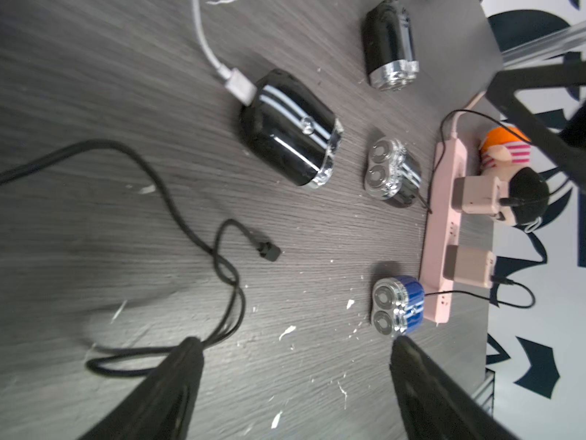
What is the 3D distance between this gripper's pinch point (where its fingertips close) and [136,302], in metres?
0.085

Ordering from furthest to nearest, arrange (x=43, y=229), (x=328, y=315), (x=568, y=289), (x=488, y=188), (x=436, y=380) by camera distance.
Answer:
(x=568, y=289) > (x=488, y=188) > (x=328, y=315) > (x=43, y=229) > (x=436, y=380)

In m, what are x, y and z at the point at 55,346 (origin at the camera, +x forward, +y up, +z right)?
(0.107, -0.051, -0.102)

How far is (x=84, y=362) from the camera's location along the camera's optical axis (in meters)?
0.114

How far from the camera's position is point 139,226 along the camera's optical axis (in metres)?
0.124

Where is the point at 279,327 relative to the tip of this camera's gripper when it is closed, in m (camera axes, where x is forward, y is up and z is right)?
(0.088, -0.027, -0.009)

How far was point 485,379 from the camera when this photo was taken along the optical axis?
1.789ft

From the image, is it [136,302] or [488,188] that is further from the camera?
[488,188]

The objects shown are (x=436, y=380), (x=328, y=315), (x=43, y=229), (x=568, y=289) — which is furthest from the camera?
(x=568, y=289)

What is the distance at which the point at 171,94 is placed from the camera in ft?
0.429

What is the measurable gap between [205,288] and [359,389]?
19.8 centimetres

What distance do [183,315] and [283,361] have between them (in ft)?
0.287

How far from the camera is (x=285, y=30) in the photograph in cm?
17.6

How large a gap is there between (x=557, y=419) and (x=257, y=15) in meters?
0.838

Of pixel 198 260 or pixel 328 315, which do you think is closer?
pixel 198 260

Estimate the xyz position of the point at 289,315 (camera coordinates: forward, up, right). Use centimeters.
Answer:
(19.0, -6.8, -0.2)

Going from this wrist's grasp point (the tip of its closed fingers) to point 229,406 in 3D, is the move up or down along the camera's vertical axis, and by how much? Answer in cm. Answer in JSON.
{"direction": "down", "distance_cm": 6.4}

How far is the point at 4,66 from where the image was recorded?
93 mm

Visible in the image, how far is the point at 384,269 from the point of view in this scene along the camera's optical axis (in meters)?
0.274

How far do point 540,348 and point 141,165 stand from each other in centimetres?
79.3

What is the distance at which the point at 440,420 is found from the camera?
63 millimetres

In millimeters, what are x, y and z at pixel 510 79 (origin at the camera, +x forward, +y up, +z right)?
(146, 80, 131)

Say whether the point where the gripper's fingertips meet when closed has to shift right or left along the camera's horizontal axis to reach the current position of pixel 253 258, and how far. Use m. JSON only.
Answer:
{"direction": "left", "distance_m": 0.026}

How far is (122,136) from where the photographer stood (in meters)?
0.118

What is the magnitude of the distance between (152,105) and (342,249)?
0.573ft

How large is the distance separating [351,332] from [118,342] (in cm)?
18.9

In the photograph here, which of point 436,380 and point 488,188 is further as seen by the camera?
point 488,188
